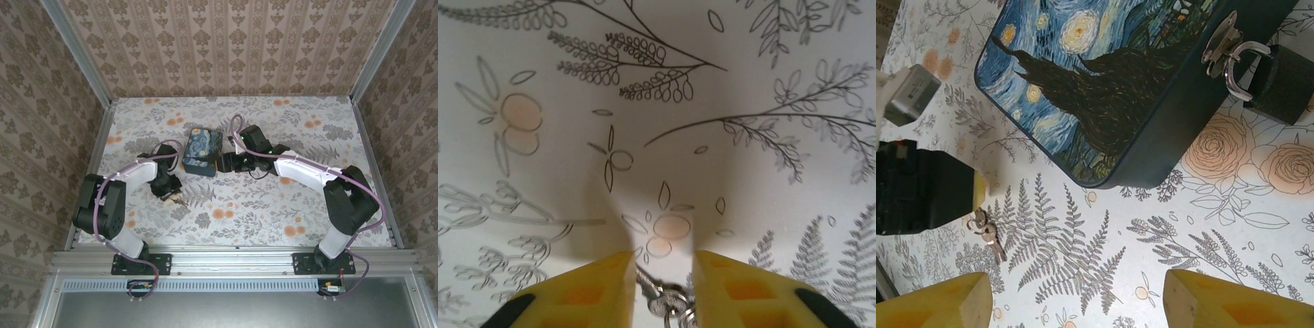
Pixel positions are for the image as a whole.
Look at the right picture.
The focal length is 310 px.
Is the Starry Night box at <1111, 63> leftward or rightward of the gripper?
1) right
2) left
1)
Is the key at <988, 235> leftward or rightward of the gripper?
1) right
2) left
2)
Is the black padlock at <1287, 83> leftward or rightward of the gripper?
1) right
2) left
1)
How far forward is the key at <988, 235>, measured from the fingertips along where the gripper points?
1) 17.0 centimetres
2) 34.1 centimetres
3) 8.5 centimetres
1)
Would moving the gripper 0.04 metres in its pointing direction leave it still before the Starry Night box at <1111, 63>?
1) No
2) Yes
2)
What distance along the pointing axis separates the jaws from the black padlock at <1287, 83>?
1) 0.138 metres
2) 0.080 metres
2)
